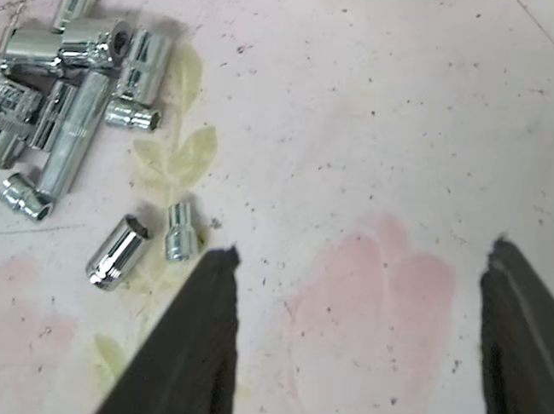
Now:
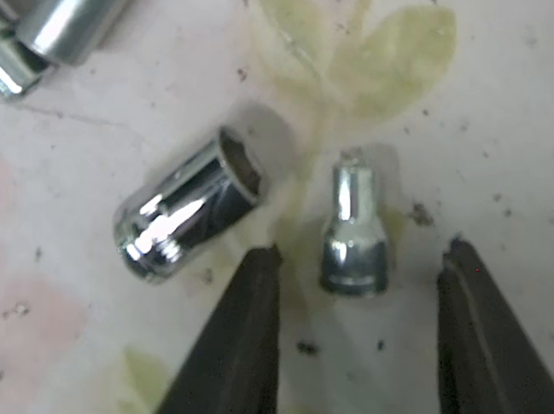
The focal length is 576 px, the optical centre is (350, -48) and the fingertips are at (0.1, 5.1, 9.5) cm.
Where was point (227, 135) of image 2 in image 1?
[129, 217]
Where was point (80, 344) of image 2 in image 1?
[74, 340]
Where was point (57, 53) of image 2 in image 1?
[51, 192]
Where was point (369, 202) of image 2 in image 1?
[187, 219]
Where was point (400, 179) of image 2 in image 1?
[203, 209]
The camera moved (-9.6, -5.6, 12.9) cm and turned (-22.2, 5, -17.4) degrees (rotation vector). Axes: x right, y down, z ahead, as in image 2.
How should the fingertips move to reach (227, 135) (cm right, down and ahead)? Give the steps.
In image 1: (129, 217)
Lens distortion: small, but non-square pixels can throw off triangulation
Estimated depth ≈ 9.9 cm
Right of the camera ≈ -2.1 cm
Down from the camera ≈ 3.0 cm
From the fingertips = (right, down, depth) - fingertips = (-2.1, 3.0, 9.9) - (0.1, 5.1, 9.5) = (-2.2, -2.1, 0.4) cm
Between the fingers? maybe
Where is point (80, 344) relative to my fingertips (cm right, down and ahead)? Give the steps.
In image 1: (74, 340)
Lens distortion: small
Without the rotation = (74, 340) rotated by (22.2, -5, 17.4) degrees = (-12, -7)
Shift in y = -7 - 344 = -351 px
Pixels from centre = -7 - (-48) = 41 px
Depth = (focal length * move down - pixels from centre * move ahead) / shift = (576 * (-5.6) - 41 * 12.9) / (-351) = (-3225.6 - 528.9) / (-351) = -3754.5 / (-351) = 10.7 cm
Right of the camera ≈ -5.0 cm
Down from the camera ≈ 6.8 cm
From the fingertips = (right, down, depth) - fingertips = (-5.0, 6.8, 10.7) - (0.1, 5.1, 9.5) = (-5.1, 1.7, 1.2) cm
Between the fingers? no
